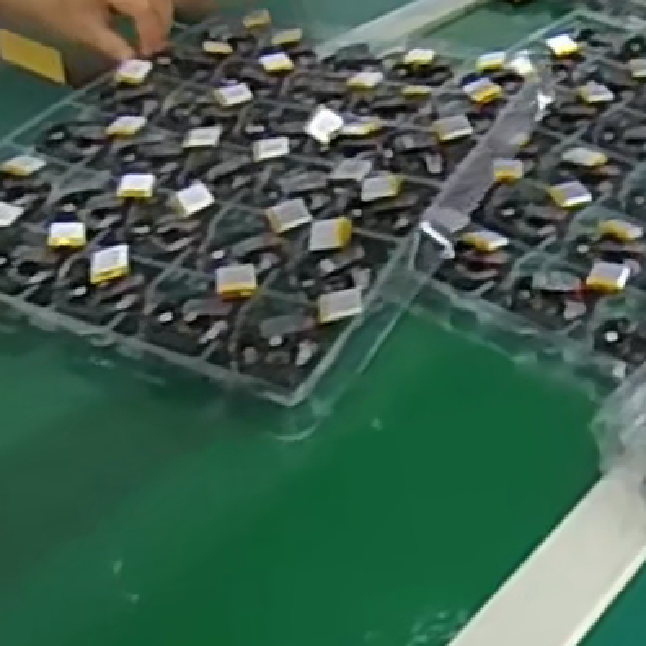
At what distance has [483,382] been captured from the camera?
931 millimetres

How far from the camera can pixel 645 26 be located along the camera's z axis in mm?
1046

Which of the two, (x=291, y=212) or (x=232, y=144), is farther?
(x=232, y=144)

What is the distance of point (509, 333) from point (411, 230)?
0.092 metres

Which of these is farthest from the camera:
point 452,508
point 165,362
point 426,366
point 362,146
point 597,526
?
point 452,508

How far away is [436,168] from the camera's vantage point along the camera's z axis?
31.68 inches

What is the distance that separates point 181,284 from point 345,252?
97mm

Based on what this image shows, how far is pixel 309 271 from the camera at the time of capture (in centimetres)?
70.5

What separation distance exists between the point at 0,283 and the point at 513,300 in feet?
0.974

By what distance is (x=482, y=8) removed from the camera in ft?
3.669

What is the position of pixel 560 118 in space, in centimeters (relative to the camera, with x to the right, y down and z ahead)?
(17.9, -15.4, 90.2)

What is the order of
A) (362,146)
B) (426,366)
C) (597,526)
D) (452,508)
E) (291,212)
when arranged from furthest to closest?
(452,508) > (426,366) > (362,146) > (291,212) > (597,526)

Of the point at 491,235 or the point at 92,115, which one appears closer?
the point at 491,235

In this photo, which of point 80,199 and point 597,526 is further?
point 80,199

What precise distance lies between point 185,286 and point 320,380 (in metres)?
0.111

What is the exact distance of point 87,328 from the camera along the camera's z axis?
2.208ft

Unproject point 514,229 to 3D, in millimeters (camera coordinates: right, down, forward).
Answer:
(124, -60, 776)

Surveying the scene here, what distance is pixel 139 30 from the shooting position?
93.4 centimetres

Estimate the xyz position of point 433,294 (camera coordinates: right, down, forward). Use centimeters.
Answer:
(6.4, -1.7, 70.8)

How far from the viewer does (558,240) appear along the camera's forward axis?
762mm

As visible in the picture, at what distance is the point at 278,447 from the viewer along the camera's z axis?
24.82 inches

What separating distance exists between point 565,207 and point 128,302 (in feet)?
0.966

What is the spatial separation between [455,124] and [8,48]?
40.7 centimetres
